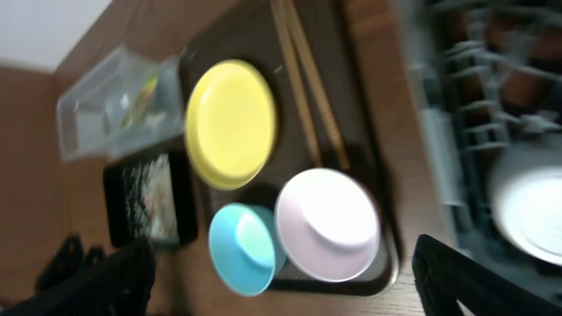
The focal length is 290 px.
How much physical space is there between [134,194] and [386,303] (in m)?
0.546

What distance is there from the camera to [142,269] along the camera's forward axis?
0.075 metres

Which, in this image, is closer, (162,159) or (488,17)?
(488,17)

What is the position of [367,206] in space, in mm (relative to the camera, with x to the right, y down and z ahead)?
(94, 53, 301)

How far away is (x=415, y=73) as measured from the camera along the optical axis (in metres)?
0.193

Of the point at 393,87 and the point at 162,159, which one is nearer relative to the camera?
the point at 393,87

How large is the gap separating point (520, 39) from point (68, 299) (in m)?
0.317

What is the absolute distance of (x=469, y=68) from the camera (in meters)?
0.245

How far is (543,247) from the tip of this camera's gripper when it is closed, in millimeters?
166

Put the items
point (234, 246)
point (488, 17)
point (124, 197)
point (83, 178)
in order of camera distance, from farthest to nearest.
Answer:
point (83, 178) → point (124, 197) → point (234, 246) → point (488, 17)

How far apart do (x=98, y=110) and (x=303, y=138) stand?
56.0cm

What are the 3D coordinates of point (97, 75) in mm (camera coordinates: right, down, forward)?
(-331, -149, 515)

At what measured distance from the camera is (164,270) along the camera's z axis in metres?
0.088

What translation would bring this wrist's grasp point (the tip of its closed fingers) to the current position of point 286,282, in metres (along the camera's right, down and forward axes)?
(0.012, 0.136, 0.293)

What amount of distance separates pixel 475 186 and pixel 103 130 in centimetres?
73.5

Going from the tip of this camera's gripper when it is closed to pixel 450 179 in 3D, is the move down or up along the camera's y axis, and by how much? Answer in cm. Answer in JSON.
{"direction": "up", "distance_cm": 2.0}

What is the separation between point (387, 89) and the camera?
300 mm

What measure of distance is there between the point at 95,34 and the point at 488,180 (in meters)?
0.877

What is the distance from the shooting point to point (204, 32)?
45.6 cm

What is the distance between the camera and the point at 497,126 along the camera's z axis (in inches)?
9.23

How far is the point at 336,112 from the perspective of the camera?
13.11 inches

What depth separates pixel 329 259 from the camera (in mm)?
329

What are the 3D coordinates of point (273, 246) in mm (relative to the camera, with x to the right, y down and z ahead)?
(-6, 110, 351)

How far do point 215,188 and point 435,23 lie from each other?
0.367m

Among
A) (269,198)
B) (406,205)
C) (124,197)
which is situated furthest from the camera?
(124,197)

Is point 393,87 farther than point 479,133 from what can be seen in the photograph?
Yes

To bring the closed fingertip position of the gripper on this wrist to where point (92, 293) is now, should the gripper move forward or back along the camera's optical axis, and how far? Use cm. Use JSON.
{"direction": "back", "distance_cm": 3.2}
